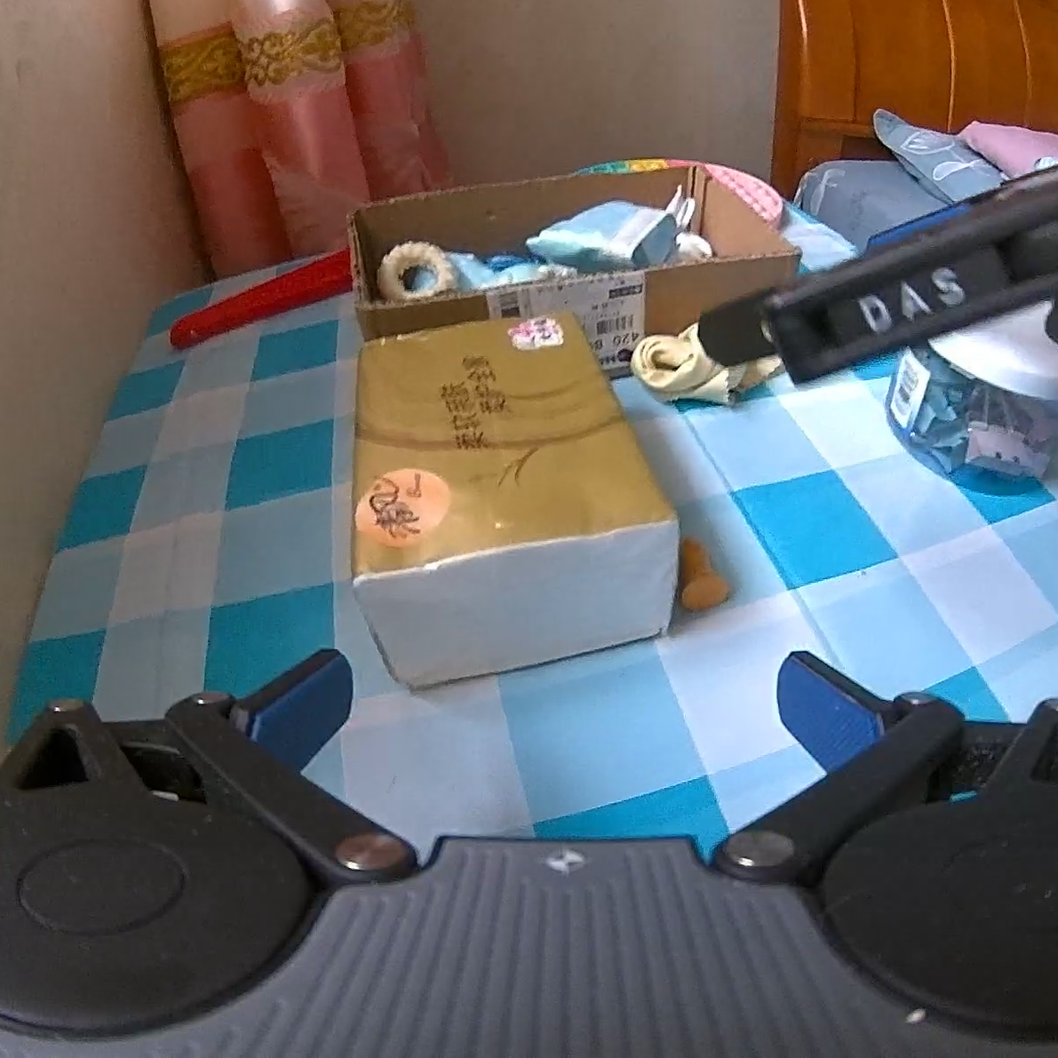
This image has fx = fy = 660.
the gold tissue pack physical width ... 90mm.
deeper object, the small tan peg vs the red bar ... The red bar.
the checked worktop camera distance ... 248mm.
